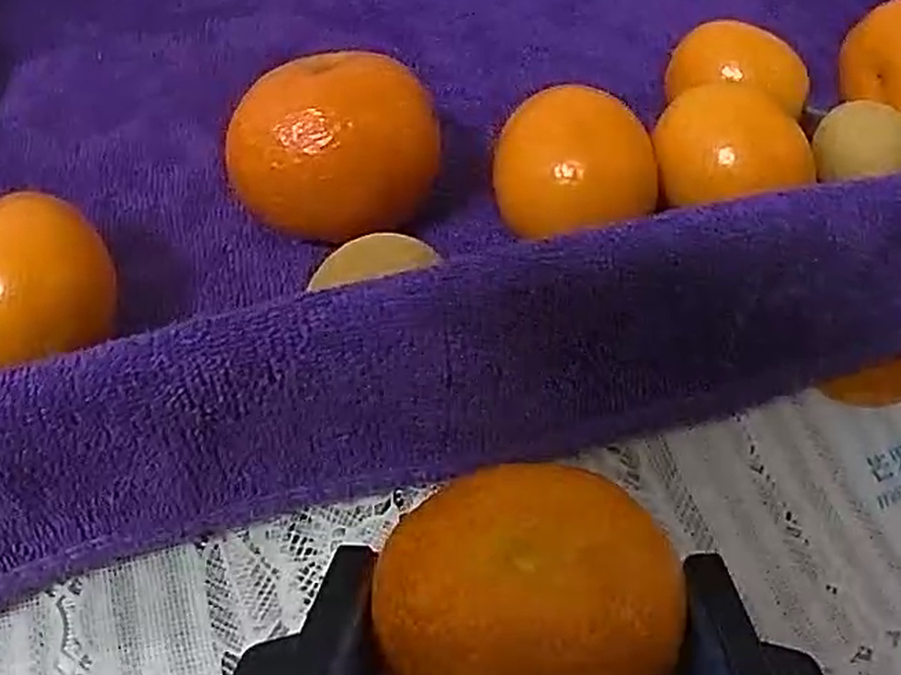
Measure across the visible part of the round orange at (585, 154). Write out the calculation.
Physical size ≈ 3.1 cm
Endpoints: (493, 173), (650, 141)
Size in pixels = √((650 − 493)² + (173 − 141)²) = 160 px
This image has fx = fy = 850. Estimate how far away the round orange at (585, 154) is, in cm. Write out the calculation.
Depth = focal length × physical size ÷ size in pixels = 850 × 3.1 ÷ 160 = 16.5 cm
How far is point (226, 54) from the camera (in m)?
0.21
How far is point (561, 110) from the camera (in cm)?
15.5
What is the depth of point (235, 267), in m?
0.16
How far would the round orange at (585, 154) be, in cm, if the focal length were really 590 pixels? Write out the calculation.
Depth = focal length × physical size ÷ size in pixels = 590 × 3.1 ÷ 160 = 11.4 cm
